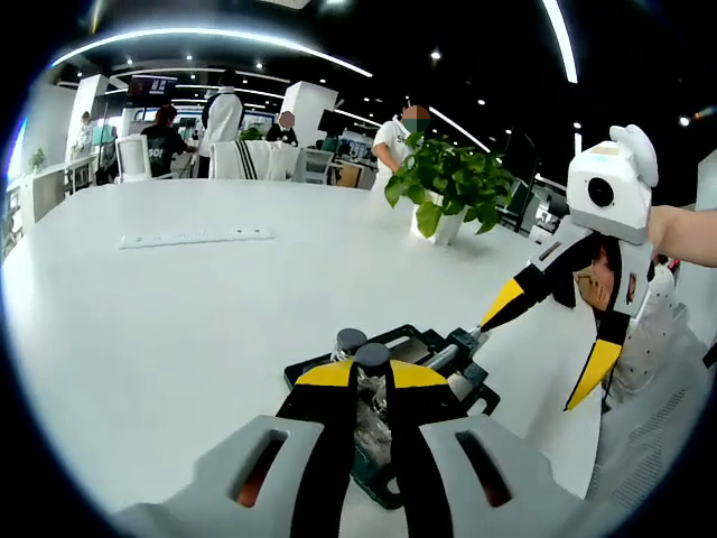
Is the stopper at column 372, row 356 or is the spot at pixel column 435, row 278 the farther one from the camera? -> Looks like the spot at pixel column 435, row 278.
Where along the depth axis is the spot at pixel column 232, row 343, counting from the camera? -> Somewhere near 18.0 centimeters.
Compute the depth of the spot at pixel column 529, row 370 in camera coordinates. -> Around 22.8 centimeters.
